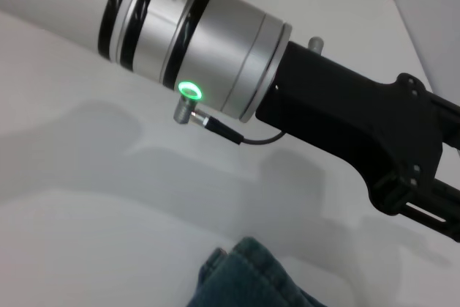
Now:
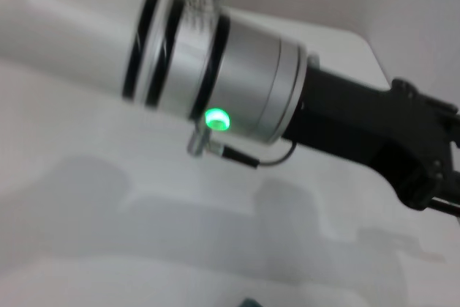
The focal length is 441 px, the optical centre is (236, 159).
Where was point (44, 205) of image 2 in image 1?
[67, 145]
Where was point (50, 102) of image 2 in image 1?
[73, 50]
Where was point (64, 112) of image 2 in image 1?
[87, 59]
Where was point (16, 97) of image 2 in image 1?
[42, 43]
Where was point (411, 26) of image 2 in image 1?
out of view
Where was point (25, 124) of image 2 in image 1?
[50, 70]
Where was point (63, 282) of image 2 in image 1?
[83, 215]
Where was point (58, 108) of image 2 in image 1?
[82, 55]
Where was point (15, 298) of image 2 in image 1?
[39, 227]
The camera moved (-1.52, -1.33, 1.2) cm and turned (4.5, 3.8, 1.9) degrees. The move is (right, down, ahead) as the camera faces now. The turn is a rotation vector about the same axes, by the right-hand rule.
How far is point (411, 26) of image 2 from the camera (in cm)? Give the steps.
In image 1: out of view, so can't triangulate
Depth ≈ 55.3 cm
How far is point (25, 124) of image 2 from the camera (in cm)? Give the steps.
In image 1: (50, 70)
Lens distortion: small
Corrected for the turn = (50, 70) rotated by (-4.5, -3.8, -1.9) degrees = (15, 110)
Shift in y = 110 - 124 = -14 px
Pixels from centre = 110 - 159 = -49 px
Depth = (focal length * move down - pixels from centre * move ahead) / shift = (441 * (-1.33) - (-49) * 1.2) / (-14) = (-586.53 - (-58.8)) / (-14) = -527.73 / (-14) = 37.7 cm
